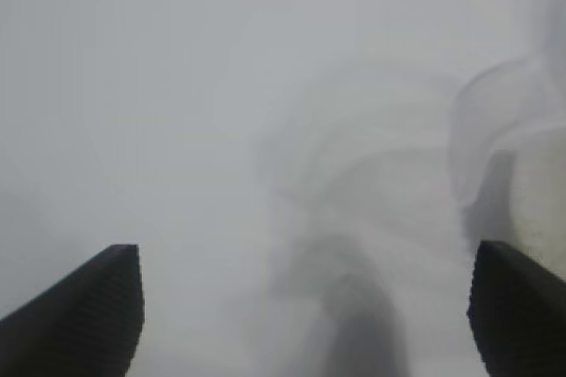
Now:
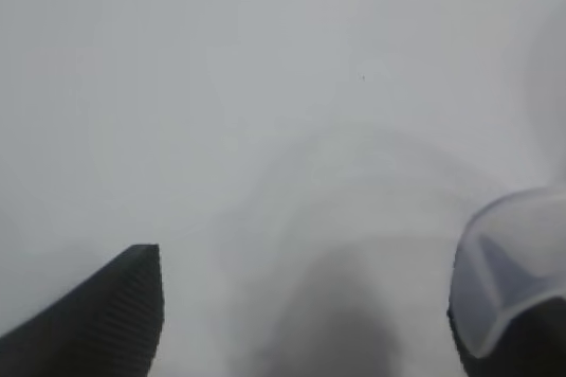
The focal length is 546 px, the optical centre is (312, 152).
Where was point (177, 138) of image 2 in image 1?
[211, 83]
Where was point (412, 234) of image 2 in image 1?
[420, 153]
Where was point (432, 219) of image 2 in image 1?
[438, 140]
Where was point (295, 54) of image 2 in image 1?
[313, 6]
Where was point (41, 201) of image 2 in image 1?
[99, 139]
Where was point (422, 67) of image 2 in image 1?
[429, 12]
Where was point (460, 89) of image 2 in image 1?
[464, 29]
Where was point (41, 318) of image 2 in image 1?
on the gripper
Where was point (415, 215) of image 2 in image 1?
[423, 138]
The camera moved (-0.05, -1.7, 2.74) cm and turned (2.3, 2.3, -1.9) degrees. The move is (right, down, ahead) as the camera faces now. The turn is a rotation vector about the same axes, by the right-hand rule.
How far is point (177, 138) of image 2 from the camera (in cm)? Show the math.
In image 1: (211, 83)
Lens distortion: small
Without the rotation = (211, 83) rotated by (-2.3, -2.3, 1.9) degrees = (191, 101)
Shift in y = 101 - 138 = -37 px
Pixels from centre = 101 - 152 = -51 px
Depth = (focal length * move down - pixels from centre * move ahead) / shift = (546 * (-1.7) - (-51) * 2.74) / (-37) = (-928.2 - (-139.74)) / (-37) = -788.46 / (-37) = 21.3 cm
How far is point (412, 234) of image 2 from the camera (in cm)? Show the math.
In image 1: (420, 153)
Lens distortion: small
Without the rotation = (420, 153) rotated by (-2.3, -2.3, 1.9) degrees = (397, 178)
Shift in y = 178 - 234 = -56 px
Pixels from centre = 178 - 152 = 26 px
Depth = (focal length * move down - pixels from centre * move ahead) / shift = (546 * (-1.7) - 26 * 2.74) / (-56) = (-928.2 - 71.24) / (-56) = -999.44 / (-56) = 17.8 cm
